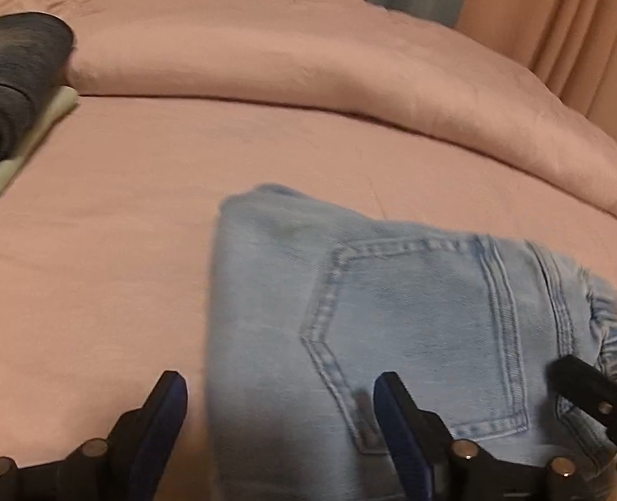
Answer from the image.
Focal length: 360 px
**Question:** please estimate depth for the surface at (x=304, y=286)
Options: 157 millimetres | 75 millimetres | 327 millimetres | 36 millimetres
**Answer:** 157 millimetres

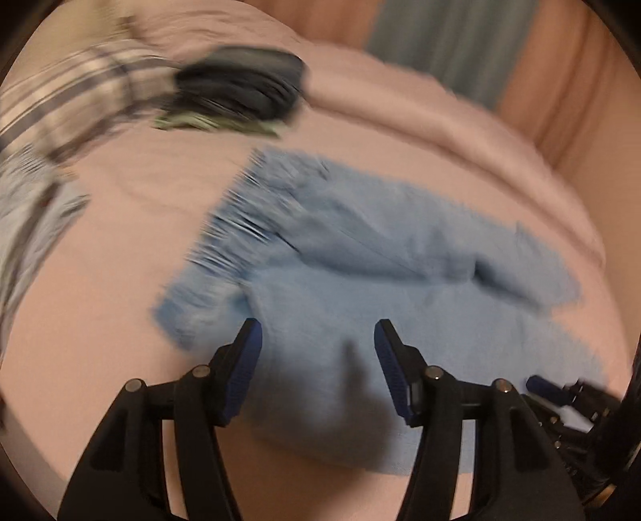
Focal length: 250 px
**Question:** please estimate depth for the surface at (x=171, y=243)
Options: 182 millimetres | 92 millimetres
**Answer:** 182 millimetres

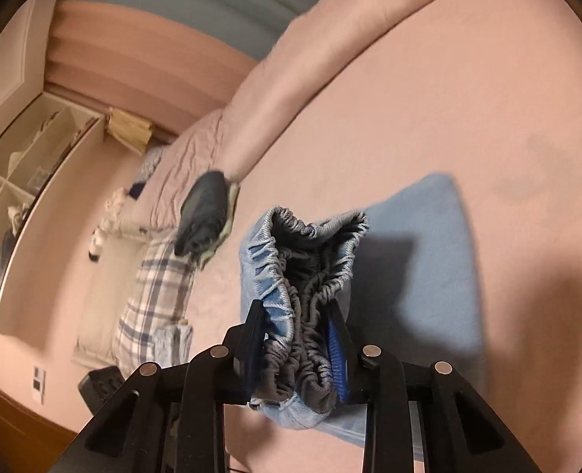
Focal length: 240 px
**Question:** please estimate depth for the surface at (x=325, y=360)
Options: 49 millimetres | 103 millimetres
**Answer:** 103 millimetres

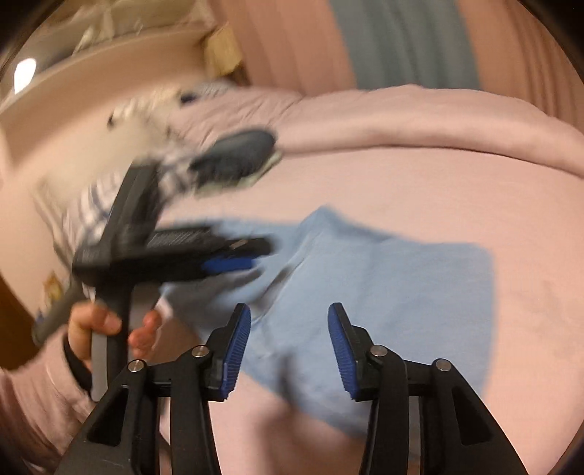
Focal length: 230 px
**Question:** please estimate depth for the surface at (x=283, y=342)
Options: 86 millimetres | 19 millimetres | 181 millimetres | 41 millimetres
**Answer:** 181 millimetres

